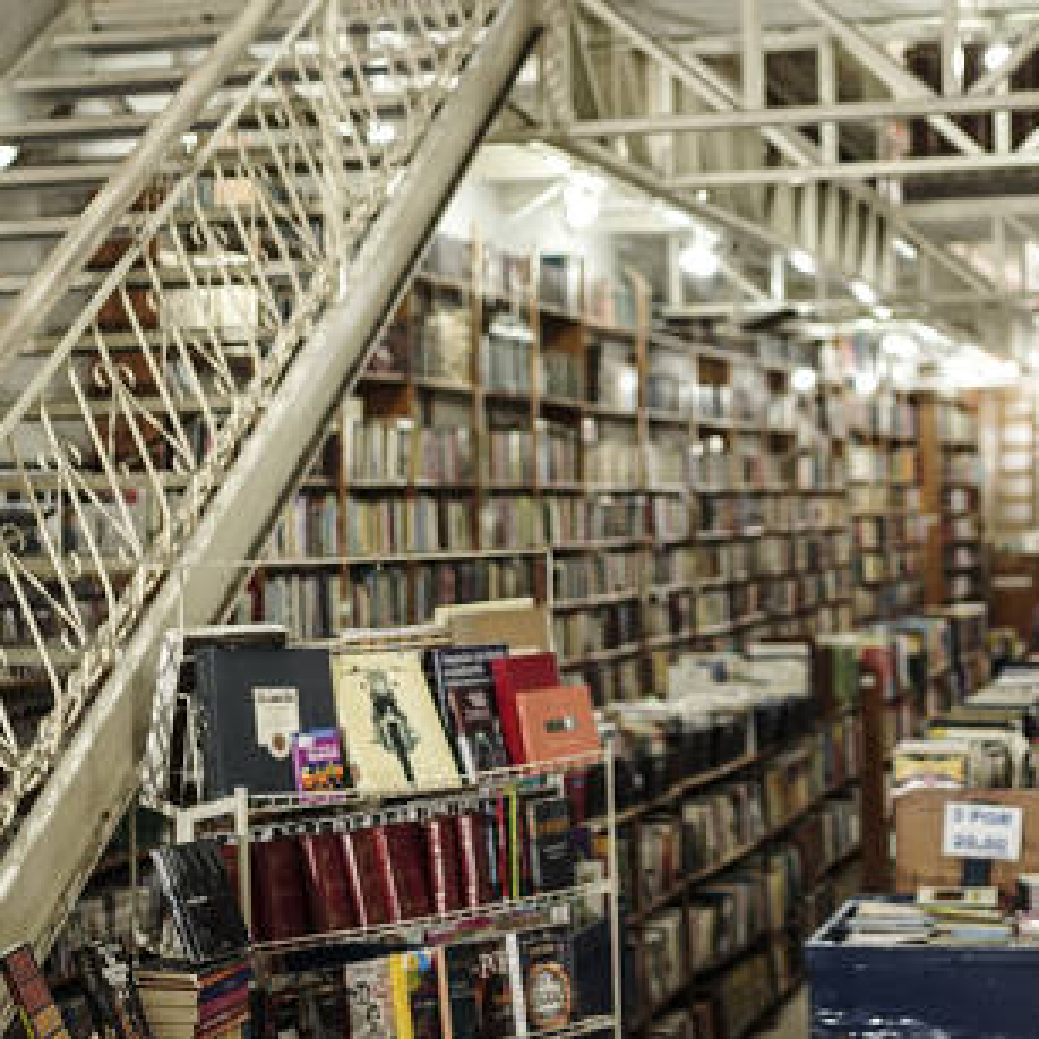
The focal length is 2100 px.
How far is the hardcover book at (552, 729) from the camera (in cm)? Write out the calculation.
Endpoints: (516, 724), (597, 724)
Actual size ≈ 17.5 cm
Size in the image = 597 − 516 = 81 px
Distance from the camera = focal length × actual size ÷ size in the image = 2100 × 17.5 ÷ 81 = 453.7 cm
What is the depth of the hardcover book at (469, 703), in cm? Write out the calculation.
Endpoints: (467, 645), (474, 777)
Actual size ≈ 27.8 cm
Size in the image = √((474 − 467)² + (777 − 645)²) = 132 px
Distance from the camera = focal length × actual size ÷ size in the image = 2100 × 27.8 ÷ 132 = 442.3 cm
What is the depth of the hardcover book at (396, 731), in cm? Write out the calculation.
Endpoints: (374, 648), (411, 793)
Actual size ≈ 30.6 cm
Size in the image = √((411 − 374)² + (793 − 648)²) = 150 px
Distance from the camera = focal length × actual size ÷ size in the image = 2100 × 30.6 ÷ 150 = 428.4 cm
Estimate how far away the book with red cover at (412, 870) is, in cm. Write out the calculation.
Endpoints: (401, 822), (416, 918)
Actual size ≈ 20.0 cm
Size in the image = √((416 − 401)² + (918 − 822)²) = 97 px
Distance from the camera = focal length × actual size ÷ size in the image = 2100 × 20.0 ÷ 97 = 433.0 cm
